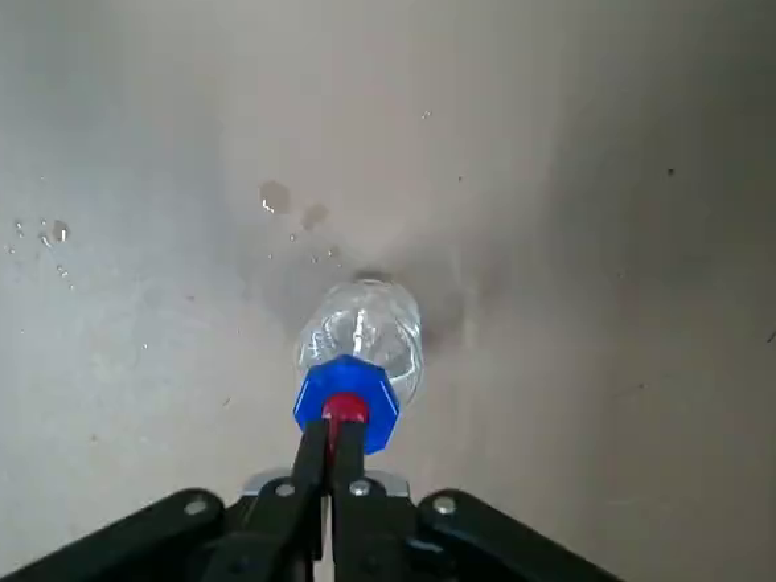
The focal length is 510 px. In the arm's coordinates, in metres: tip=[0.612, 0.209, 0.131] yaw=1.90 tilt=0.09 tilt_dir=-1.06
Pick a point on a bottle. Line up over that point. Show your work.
Bottle: pixel (366, 331)
Where the gripper would land: (371, 337)
Error right in the image ~ 0.003 m
Error up in the image ~ 0.018 m
Image right, in the arm's axes = (cos(yaw), sin(yaw)) = (cos(1.90), sin(1.90)) = (-0.323, 0.946)
Image up, in the arm's axes = (-sin(yaw), cos(yaw)) = (-0.946, -0.323)
Move = error right * image right + error up * image up = 0.003 * (-0.323, 0.946) + 0.018 * (-0.946, -0.323) = (-0.018, -0.003) m
Target = tip + move = (0.612, 0.209) + (-0.018, -0.003) = (0.594, 0.206) m
Length of the move = sqrt((-0.018)**2 + (-0.003)**2) = 0.018 m
Lined up before moving (within 0.02 m)? 0.018 < 0.02, so yes
